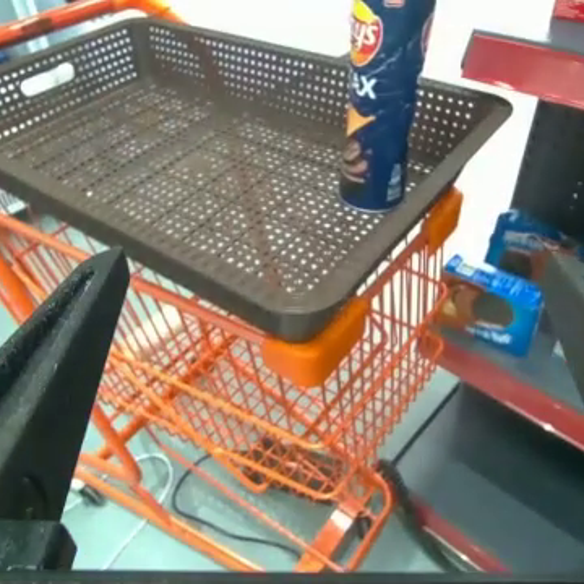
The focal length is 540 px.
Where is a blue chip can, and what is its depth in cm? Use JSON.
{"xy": [391, 23], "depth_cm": 38.0}
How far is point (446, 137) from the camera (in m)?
0.507
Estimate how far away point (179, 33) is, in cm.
65.7
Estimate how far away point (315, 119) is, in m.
0.588
